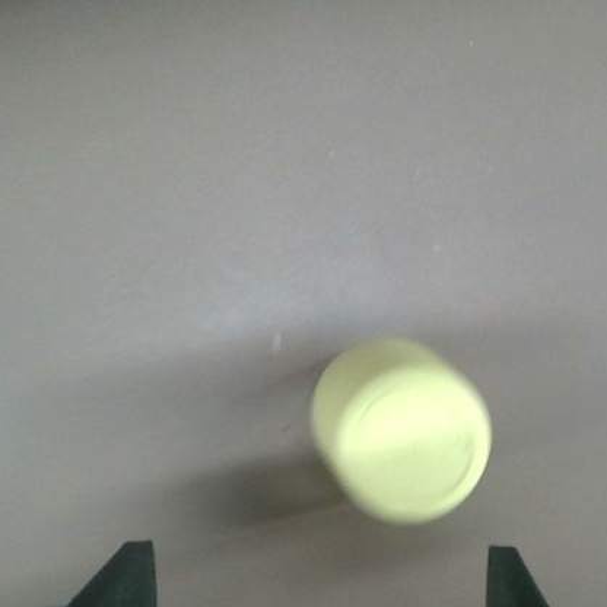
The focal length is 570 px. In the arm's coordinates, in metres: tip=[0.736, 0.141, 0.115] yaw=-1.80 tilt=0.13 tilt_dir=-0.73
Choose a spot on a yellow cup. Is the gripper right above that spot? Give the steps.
Yellow cup: at (400, 423)
Going straight down, the gripper lands at: (325, 470)
Error right in the picture ≈ 0.027 m
Error up in the picture ≈ 0.033 m
Picture right, in the arm's axes = (cos(yaw), sin(yaw)) = (cos(-1.80), sin(-1.80)) = (-0.227, -0.974)
Picture up, in the arm's axes = (-sin(yaw), cos(yaw)) = (0.974, -0.227)
Move = error right × picture right + error up × picture up = 0.027 × (-0.227, -0.974) + 0.033 × (0.974, -0.227) = (0.026, -0.034) m
Target = tip + move = (0.736, 0.141) + (0.026, -0.034) = (0.762, 0.107) m
Length of the move = √(0.026² + (-0.034)²) = 0.043 m
Lined up (within 0.02 m)? 0.043 ≥ 0.02, so no
